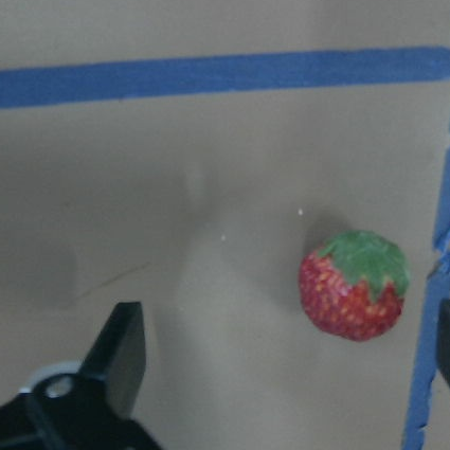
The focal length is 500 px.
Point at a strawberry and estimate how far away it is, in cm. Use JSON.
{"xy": [355, 277], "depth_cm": 15.1}
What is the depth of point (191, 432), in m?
0.187
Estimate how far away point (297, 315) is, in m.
0.170
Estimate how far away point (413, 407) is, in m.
0.197
